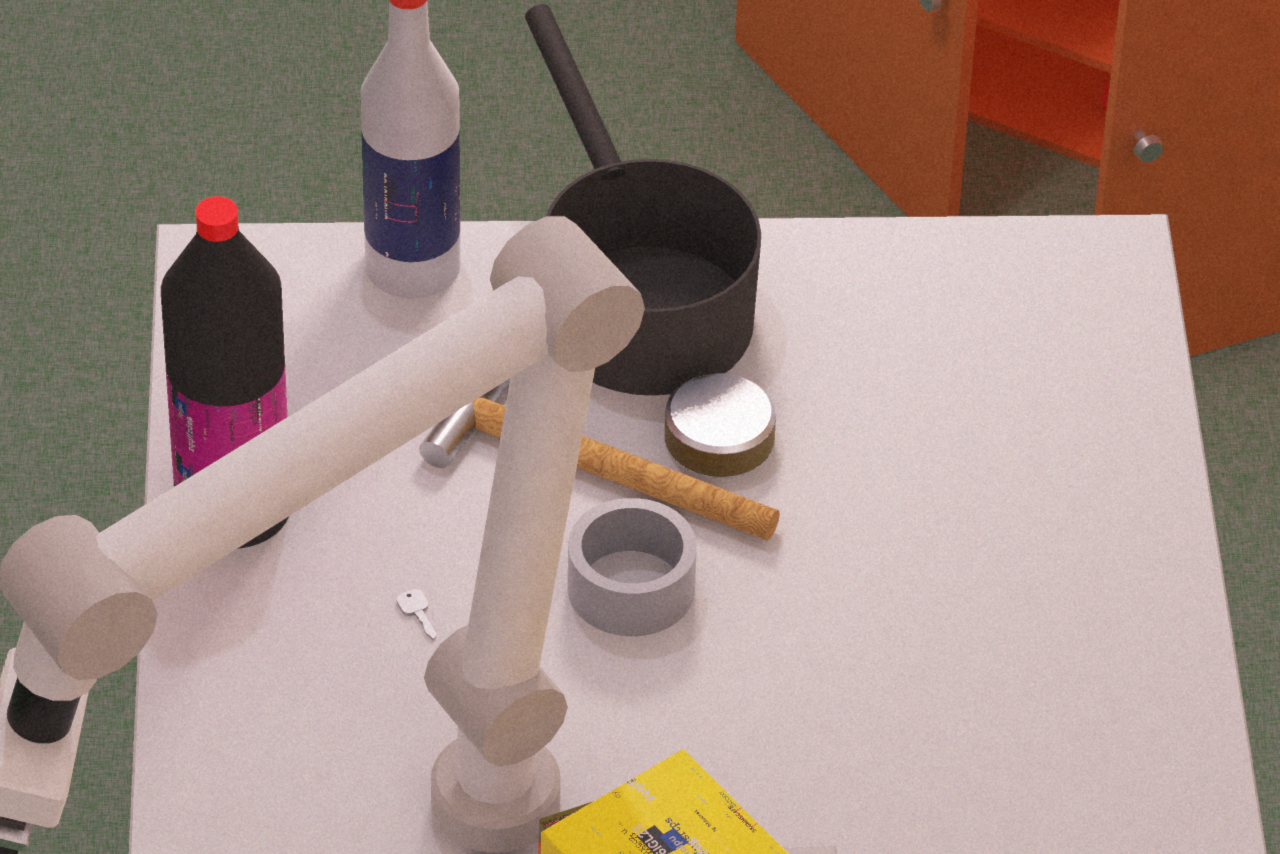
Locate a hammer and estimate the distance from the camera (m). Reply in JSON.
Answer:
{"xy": [608, 468], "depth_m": 3.812}

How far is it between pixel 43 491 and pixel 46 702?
1655 millimetres

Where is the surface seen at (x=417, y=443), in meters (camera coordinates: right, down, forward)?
(-0.171, 0.013, 3.853)

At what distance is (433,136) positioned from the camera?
384.2 centimetres

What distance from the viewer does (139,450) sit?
484.6cm

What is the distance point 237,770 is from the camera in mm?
3625

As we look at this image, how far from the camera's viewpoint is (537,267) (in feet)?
10.658

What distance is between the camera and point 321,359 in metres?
3.913

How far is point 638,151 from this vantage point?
515.1 centimetres

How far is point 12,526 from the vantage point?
187.95 inches

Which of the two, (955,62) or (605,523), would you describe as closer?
(605,523)

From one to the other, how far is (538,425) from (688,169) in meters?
0.662

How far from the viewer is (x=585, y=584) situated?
145.73 inches

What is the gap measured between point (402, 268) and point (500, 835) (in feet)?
1.870

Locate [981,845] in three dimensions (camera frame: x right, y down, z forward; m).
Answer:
(0.245, 0.300, 3.591)

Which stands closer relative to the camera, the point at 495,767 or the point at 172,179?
the point at 495,767

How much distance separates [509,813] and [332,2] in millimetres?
1902

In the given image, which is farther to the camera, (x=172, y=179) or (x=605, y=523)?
(x=172, y=179)
